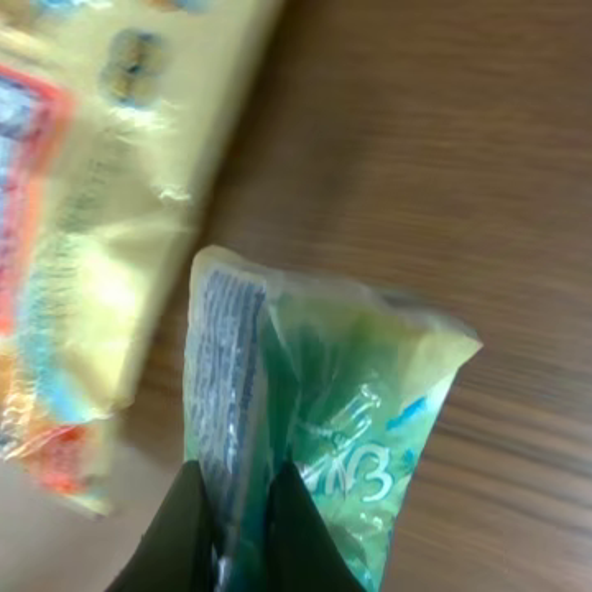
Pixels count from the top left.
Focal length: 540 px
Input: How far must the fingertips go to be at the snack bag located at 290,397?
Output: about 2.1 cm
